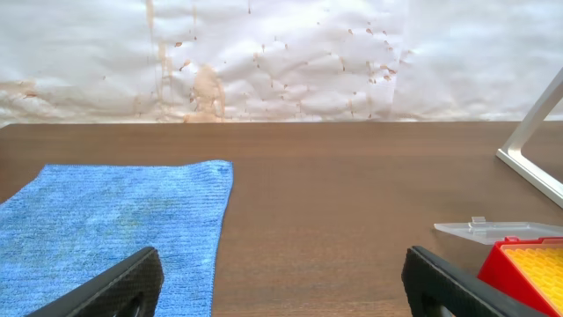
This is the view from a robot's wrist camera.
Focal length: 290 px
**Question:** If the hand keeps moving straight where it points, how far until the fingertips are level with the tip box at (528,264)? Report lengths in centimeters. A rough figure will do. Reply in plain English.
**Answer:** The approach-axis offset between the TCP and the tip box at (528,264) is 11 cm.

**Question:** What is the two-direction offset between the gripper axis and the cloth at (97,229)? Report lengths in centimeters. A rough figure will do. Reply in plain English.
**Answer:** The in-plane displacement from the gripper axis to the cloth at (97,229) amounts to 22 cm to the left and 15 cm down.

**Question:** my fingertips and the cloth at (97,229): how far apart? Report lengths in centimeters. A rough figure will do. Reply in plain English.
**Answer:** The cloth at (97,229) sits 32 cm from the gripper's fingertips.

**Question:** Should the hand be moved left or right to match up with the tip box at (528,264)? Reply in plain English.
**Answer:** For alignment with the tip box at (528,264), the direction of travel is right.

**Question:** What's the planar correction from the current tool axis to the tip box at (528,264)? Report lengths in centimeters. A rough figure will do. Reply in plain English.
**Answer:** To line the gripper up with the tip box at (528,264) in its own frame, it should move 20 cm to the right and 11 cm down.

